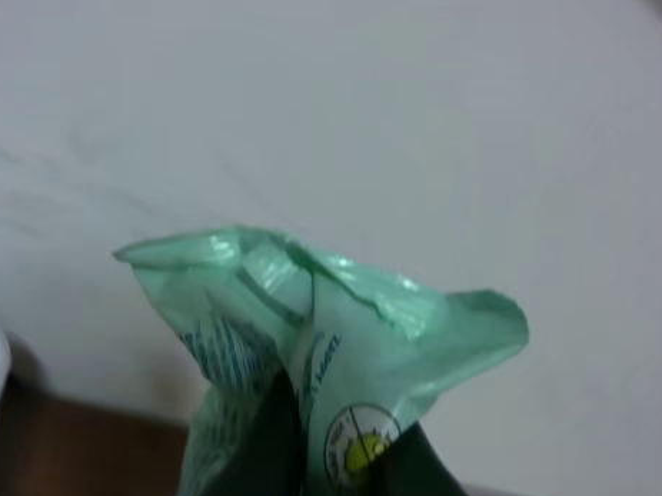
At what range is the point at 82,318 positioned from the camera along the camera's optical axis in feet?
0.826

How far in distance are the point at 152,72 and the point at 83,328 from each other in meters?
0.146

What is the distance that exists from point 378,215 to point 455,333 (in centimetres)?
17.8

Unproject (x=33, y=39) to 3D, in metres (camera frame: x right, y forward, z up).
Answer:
(-0.120, 0.184, 0.084)

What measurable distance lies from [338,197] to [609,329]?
0.816 feet

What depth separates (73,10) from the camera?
0.182 meters

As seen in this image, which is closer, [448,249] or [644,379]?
[448,249]

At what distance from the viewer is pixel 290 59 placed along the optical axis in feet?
0.682

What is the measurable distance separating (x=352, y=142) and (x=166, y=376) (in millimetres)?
181

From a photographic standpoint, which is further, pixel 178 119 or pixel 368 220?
pixel 368 220

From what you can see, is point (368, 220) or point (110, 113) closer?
point (110, 113)

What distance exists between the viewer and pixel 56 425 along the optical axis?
0.276m

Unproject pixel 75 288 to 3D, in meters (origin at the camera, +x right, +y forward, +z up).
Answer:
(-0.134, 0.242, -0.021)

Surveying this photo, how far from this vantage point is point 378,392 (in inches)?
2.85

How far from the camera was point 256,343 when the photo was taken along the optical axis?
9.1cm

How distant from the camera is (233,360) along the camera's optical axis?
0.094m

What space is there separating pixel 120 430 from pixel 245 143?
0.206 metres

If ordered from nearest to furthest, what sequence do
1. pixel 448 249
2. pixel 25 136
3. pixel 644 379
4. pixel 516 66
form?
pixel 25 136 → pixel 516 66 → pixel 448 249 → pixel 644 379

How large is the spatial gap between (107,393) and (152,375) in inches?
1.18

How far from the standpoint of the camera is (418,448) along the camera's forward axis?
65 mm

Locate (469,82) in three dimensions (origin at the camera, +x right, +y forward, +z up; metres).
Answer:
(0.070, 0.231, 0.083)

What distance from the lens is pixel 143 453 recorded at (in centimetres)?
29.3

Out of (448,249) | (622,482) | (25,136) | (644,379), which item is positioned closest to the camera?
(25,136)
